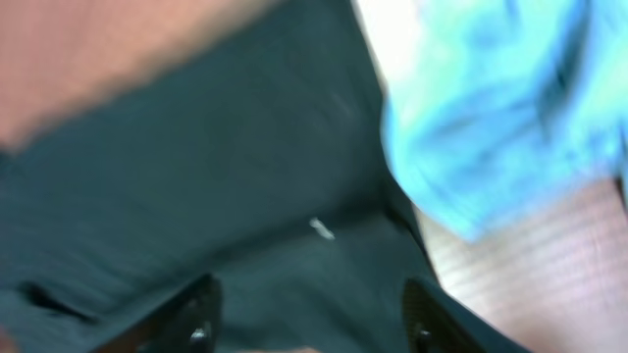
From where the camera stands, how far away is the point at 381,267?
0.716 ft

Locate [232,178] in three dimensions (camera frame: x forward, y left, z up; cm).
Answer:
(23.3, 5.8, -0.3)

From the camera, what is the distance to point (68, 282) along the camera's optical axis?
1.143 feet

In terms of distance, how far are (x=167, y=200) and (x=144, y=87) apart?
3.54 inches

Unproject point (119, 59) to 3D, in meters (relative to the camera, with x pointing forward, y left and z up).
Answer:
(0.229, 0.139, 0.084)

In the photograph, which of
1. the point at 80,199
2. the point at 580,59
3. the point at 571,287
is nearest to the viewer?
the point at 580,59

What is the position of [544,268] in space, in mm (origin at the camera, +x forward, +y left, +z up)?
(185, -136, -55)

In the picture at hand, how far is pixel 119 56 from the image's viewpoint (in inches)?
8.98

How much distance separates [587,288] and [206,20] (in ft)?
0.91

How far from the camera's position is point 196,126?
0.23m

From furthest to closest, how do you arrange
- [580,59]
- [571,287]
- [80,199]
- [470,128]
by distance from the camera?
[80,199], [571,287], [470,128], [580,59]

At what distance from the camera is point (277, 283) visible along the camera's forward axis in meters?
0.25

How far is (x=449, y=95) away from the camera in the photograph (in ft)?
0.51

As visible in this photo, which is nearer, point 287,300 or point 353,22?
point 353,22

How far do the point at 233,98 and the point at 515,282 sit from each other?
213 mm

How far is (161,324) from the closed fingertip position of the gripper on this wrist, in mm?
44

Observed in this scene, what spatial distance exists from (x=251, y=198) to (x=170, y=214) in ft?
0.27

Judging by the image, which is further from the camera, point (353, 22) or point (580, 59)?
point (353, 22)

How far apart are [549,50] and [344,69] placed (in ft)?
0.31

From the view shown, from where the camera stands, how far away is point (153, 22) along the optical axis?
210 mm

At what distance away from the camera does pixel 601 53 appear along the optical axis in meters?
0.12

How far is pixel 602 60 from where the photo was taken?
125 millimetres

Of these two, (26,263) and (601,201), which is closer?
(601,201)

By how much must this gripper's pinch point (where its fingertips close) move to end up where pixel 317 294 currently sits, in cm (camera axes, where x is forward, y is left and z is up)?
(14.9, -0.5, -5.7)

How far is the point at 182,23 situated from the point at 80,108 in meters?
0.12

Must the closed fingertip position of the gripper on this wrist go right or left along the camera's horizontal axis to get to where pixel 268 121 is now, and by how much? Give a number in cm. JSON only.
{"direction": "left", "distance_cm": 2.8}

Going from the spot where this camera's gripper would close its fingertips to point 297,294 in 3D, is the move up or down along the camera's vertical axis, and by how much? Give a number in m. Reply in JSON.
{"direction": "down", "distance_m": 0.059}
